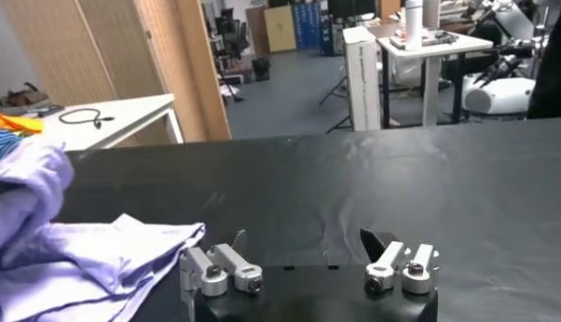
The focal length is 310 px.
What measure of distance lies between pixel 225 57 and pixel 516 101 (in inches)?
175.57

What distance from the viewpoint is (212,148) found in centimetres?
69.7

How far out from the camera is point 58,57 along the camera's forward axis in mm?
2162

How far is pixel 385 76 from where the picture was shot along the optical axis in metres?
2.10

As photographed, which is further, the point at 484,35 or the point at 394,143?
the point at 484,35

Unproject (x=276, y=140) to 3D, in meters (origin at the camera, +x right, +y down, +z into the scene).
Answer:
(-0.009, -0.046, 0.680)

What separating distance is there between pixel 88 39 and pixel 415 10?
6.655 ft

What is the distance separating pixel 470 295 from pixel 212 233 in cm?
30.7

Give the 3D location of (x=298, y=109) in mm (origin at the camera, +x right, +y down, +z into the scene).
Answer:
(202, -567, 3394)

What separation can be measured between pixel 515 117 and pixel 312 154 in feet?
8.13

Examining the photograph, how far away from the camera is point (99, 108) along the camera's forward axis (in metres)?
1.35

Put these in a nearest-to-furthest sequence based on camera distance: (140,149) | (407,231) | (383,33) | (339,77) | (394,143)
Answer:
(407,231)
(394,143)
(140,149)
(383,33)
(339,77)

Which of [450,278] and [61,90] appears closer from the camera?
[450,278]

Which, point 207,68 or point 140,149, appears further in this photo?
point 207,68

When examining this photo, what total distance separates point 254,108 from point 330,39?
123.09 inches

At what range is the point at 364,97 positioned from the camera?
127.0 centimetres

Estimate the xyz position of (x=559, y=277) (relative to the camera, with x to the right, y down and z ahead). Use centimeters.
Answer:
(25.5, 10.7, 27.1)

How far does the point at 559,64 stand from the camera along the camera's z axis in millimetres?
729

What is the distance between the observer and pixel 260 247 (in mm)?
384

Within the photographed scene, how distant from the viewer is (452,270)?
300 millimetres

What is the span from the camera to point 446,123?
2272 millimetres

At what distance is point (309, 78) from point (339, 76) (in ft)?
1.50

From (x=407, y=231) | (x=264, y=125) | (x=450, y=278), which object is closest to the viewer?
(x=450, y=278)
